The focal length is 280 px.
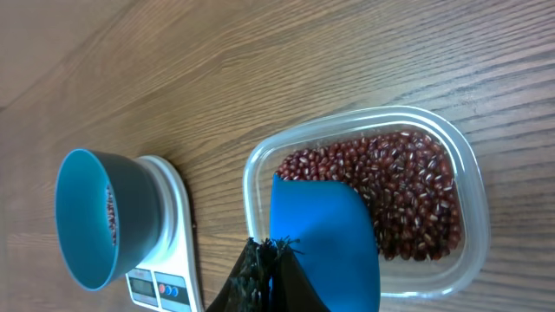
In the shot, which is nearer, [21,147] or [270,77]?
[270,77]

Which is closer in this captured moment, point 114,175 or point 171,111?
point 114,175

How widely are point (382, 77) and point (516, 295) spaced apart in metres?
0.183

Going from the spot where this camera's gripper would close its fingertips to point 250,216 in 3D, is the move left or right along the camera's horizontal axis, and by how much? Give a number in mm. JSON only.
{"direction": "left", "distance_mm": 20}

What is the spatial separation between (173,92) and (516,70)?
14.48 inches

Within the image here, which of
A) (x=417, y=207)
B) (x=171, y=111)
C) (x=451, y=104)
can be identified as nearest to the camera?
(x=417, y=207)

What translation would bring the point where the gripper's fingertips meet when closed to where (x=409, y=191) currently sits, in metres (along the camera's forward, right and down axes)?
(0.098, 0.093, -0.010)

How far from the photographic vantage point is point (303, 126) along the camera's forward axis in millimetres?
198

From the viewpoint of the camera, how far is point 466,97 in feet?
0.670

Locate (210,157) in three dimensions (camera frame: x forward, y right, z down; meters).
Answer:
(0.354, -0.082, 0.003)

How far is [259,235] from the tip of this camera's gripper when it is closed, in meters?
0.137

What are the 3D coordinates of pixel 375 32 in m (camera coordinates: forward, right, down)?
(0.240, 0.086, -0.105)

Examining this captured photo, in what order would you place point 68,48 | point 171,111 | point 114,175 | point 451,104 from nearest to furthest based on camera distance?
point 451,104
point 114,175
point 171,111
point 68,48

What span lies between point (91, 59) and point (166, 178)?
340 mm

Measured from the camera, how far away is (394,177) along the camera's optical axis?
0.655 ft

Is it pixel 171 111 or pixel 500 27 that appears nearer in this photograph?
pixel 500 27

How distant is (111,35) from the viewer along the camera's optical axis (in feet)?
1.598

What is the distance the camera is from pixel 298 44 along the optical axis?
0.281 m

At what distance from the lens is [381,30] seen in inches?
9.35

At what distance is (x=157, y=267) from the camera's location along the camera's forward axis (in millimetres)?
383

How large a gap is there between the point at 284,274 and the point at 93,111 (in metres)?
0.587

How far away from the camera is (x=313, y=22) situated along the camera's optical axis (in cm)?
27.2

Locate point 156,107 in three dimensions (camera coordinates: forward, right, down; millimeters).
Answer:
(416, -176, -70)

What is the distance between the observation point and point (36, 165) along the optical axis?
70.3 cm

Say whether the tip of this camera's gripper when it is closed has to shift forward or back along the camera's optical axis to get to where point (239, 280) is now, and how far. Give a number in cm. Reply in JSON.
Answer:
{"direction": "back", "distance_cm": 2.8}

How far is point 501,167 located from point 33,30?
0.697 meters

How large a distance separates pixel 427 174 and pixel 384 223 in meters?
0.046
